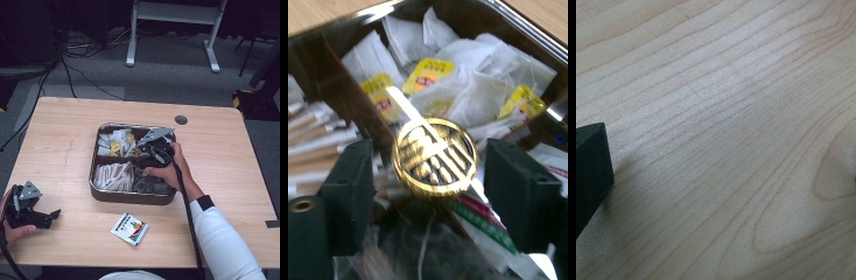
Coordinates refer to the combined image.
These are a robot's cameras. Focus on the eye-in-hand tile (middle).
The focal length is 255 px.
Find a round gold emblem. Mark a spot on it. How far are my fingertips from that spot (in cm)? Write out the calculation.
Where the fingertips would meet: at (427, 154), depth ≈ 11.2 cm
Round gold emblem: at (434, 156), depth ≈ 9.6 cm
Ahead = object depth − fingertip depth = 9.6 − 11.2 = -1.6 cm
Right of the fingertips ≈ 0.1 cm
Down from the fingertips ≈ 0.0 cm
Straight-line distance = √(ahead² + right² + down²) = √((-1.6)² + 0.1² + 0.0²) = 1.6 cm
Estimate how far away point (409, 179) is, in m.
0.092
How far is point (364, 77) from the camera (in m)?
0.176
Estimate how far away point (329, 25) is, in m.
0.170
